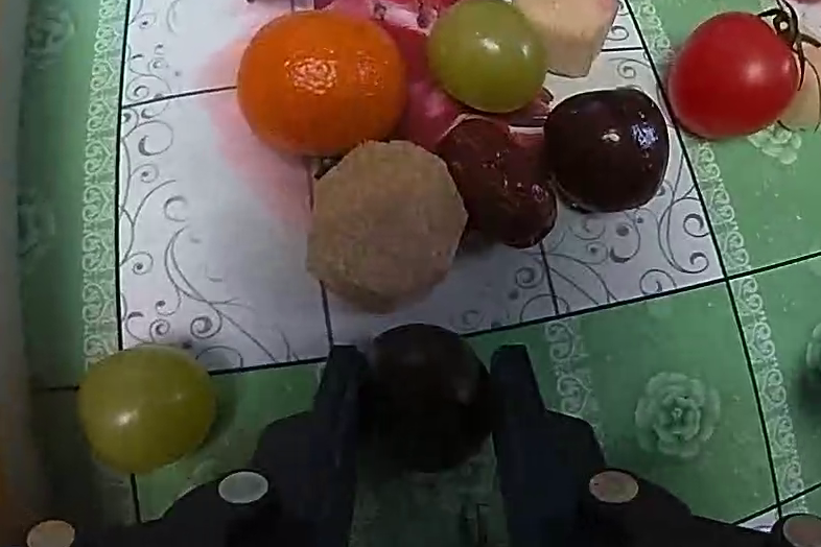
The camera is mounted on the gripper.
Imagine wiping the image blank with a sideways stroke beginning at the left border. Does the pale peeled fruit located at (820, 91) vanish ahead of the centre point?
no
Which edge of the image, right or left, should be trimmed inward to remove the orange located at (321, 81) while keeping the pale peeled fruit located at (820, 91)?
left
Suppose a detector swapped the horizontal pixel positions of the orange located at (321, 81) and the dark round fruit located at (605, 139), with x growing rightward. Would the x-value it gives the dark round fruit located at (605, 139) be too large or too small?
too small
